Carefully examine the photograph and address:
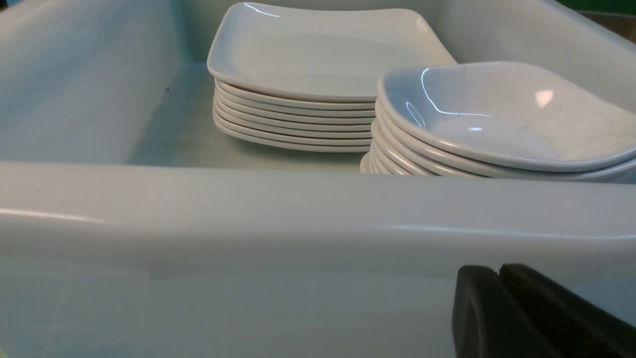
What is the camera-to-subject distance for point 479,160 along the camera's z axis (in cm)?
19.8

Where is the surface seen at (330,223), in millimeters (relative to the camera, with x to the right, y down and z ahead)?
(3, 11, 130)

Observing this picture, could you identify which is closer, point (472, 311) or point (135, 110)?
point (472, 311)

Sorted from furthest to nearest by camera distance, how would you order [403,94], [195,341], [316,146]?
[316,146]
[403,94]
[195,341]

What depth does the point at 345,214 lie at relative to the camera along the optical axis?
0.132m

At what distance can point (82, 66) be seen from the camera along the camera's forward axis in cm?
32.7

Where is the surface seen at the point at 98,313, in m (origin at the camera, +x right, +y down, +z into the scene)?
(-0.074, 0.043, 0.150)

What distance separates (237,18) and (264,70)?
108 mm

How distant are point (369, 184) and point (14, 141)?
22.2 cm

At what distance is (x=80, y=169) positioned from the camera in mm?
141

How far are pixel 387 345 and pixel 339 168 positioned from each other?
0.267 metres

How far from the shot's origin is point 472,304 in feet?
0.329

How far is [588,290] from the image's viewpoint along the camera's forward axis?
0.457 ft

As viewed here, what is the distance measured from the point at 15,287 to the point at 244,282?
7.4cm

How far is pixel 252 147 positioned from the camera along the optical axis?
429 millimetres

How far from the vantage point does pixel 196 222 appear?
0.421 feet

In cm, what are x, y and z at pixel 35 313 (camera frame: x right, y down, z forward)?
(-9.6, 4.3, 15.1)

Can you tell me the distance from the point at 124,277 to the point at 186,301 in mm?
20

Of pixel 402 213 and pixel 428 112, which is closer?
pixel 402 213

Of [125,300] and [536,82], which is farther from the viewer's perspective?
[536,82]

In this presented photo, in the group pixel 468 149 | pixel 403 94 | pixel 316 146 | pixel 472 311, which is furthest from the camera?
pixel 316 146

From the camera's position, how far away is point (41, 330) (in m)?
0.158

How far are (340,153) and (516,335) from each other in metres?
0.343
